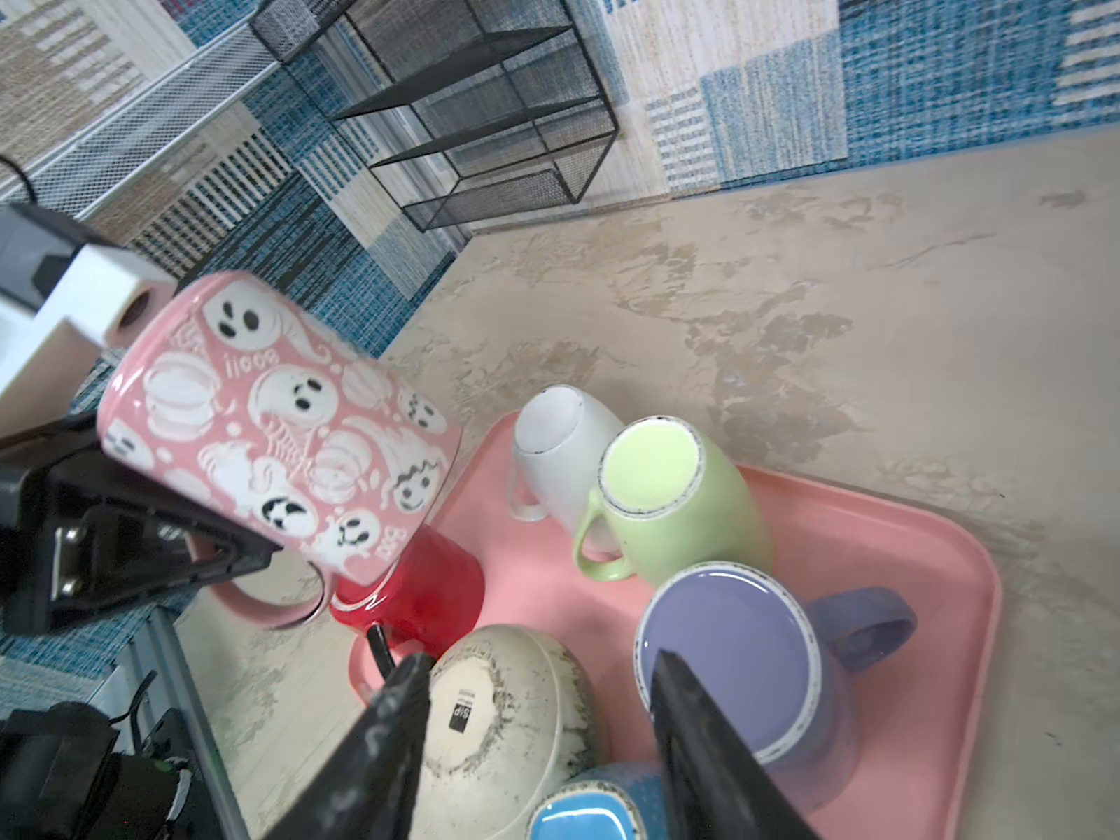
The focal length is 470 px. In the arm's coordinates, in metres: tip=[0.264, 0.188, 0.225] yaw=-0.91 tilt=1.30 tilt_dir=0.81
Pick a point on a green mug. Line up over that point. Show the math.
Green mug: pixel (672, 500)
Where the gripper would land: (756, 821)
Gap right in the image ≈ 0.017 m (measured in the arm's xy plane; from this camera angle, the point appears left of the landing spot)
Gap up in the image ≈ 0.100 m
Image right, in the arm's axes = (cos(yaw), sin(yaw)) = (cos(-0.91), sin(-0.91)) = (0.614, -0.790)
Image up, in the arm's axes = (-sin(yaw), cos(yaw)) = (0.790, 0.614)
Move = gap right × image right + gap up × image up = 0.017 × (0.614, -0.790) + 0.100 × (0.790, 0.614) = (0.089, 0.048) m
Goal = tip + move = (0.264, 0.188) + (0.089, 0.048) = (0.353, 0.236) m
Length of the move = √(0.089² + 0.048²) = 0.101 m
Already lined up (within 0.02 m)? 0.101 ≥ 0.02, so no
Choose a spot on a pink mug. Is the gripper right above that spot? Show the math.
Pink mug: pixel (257, 415)
Where the gripper would land: (756, 821)
Gap right in the image ≈ -0.099 m
Gap up in the image ≈ 0.094 m
Image right, in the arm's axes = (cos(yaw), sin(yaw)) = (cos(-0.91), sin(-0.91)) = (0.614, -0.790)
Image up, in the arm's axes = (-sin(yaw), cos(yaw)) = (0.790, 0.614)
Move = gap right × image right + gap up × image up = -0.099 × (0.614, -0.790) + 0.094 × (0.790, 0.614) = (0.013, 0.136) m
Goal = tip + move = (0.264, 0.188) + (0.013, 0.136) = (0.277, 0.324) m
Length of the move = √(0.013² + 0.136²) = 0.137 m
Lined up (within 0.02 m)? 0.137 ≥ 0.02, so no
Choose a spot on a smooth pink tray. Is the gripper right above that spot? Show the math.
Smooth pink tray: pixel (854, 540)
Where the gripper would land: (756, 821)
Gap right in the image ≈ 0.092 m
Gap up in the image ≈ 0.111 m
Image right, in the arm's axes = (cos(yaw), sin(yaw)) = (cos(-0.91), sin(-0.91)) = (0.614, -0.790)
Image up, in the arm's axes = (-sin(yaw), cos(yaw)) = (0.790, 0.614)
Move = gap right × image right + gap up × image up = 0.092 × (0.614, -0.790) + 0.111 × (0.790, 0.614) = (0.144, -0.005) m
Goal = tip + move = (0.264, 0.188) + (0.144, -0.005) = (0.408, 0.183) m
Length of the move = √(0.144² + (-0.005)²) = 0.144 m
Lined up (within 0.02 m)? 0.144 ≥ 0.02, so no
